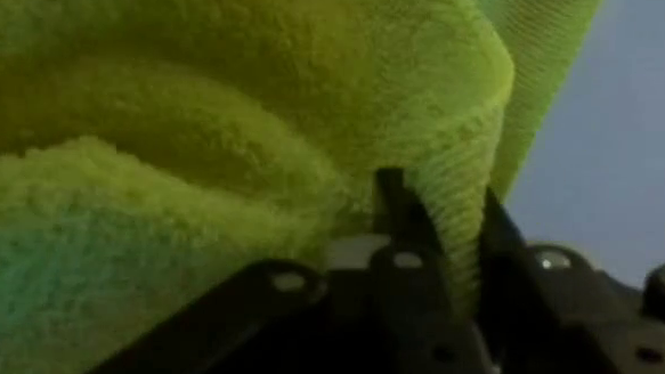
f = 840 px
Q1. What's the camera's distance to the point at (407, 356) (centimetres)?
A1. 10.0

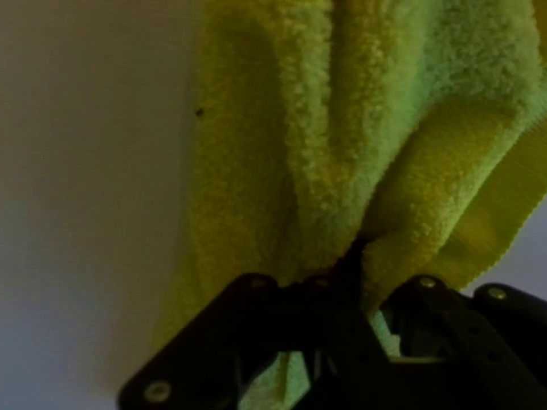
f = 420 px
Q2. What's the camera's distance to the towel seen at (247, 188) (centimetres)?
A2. 14.5

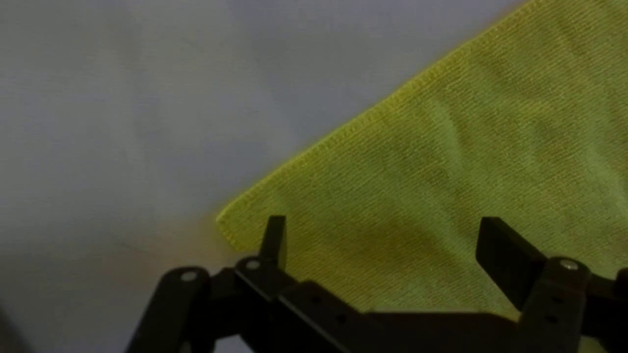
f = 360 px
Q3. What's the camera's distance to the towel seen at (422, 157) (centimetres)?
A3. 16.7

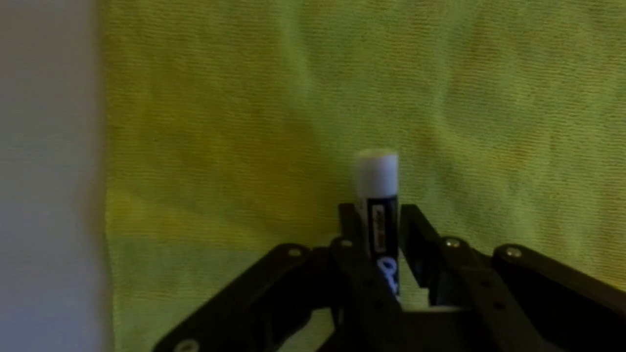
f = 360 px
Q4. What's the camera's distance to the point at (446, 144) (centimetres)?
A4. 18.0

